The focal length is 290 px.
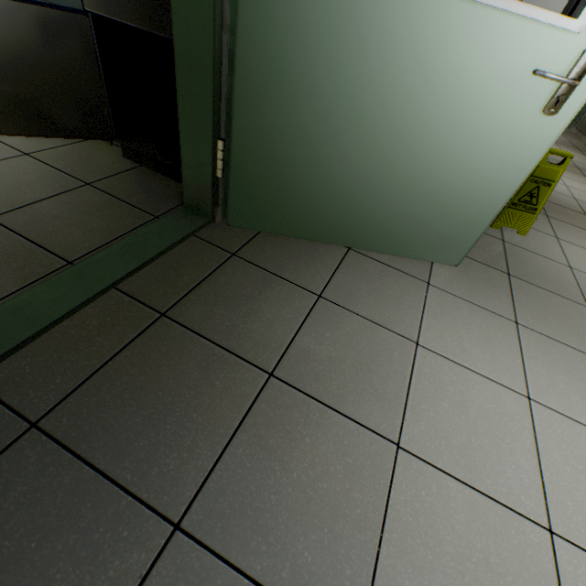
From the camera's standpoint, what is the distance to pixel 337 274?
62.7 inches

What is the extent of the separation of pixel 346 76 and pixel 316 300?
936mm

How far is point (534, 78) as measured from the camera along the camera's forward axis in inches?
45.6

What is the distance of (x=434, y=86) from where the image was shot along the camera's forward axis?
1.18 metres

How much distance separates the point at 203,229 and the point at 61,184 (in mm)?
852

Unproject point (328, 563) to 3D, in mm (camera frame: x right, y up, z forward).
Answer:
(90, -694, 752)

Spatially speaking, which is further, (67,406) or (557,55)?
(557,55)

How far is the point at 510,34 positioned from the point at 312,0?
729mm

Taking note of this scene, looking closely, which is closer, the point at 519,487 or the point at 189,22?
the point at 519,487

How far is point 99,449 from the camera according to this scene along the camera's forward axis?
0.82m

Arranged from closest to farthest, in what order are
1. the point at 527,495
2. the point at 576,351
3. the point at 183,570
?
the point at 183,570 < the point at 527,495 < the point at 576,351

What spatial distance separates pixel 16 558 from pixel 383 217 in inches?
69.6

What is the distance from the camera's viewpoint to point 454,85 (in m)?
1.18

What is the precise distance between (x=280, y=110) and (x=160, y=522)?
1.48 metres

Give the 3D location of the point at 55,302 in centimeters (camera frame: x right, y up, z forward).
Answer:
(-88, -4, 109)

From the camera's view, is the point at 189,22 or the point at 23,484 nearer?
the point at 23,484

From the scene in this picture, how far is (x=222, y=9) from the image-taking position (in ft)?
3.59

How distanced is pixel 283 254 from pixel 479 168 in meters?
1.04

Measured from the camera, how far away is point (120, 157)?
201cm

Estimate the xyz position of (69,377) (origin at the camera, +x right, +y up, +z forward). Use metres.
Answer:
(-0.72, -0.27, 0.94)

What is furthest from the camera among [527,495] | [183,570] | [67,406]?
[527,495]

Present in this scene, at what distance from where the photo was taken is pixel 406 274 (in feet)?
5.65

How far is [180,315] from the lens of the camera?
3.93ft
